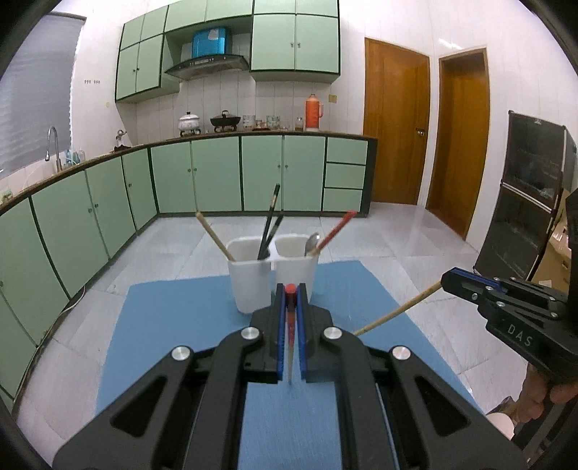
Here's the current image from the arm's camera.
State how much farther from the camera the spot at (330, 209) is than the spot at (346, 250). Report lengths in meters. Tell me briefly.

Close to 0.48 m.

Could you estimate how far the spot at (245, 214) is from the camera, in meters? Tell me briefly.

I'd estimate 2.07 m.

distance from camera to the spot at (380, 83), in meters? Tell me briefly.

Approximately 1.91 m.

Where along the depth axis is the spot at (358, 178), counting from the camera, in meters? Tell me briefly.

Somewhere near 1.90 m.

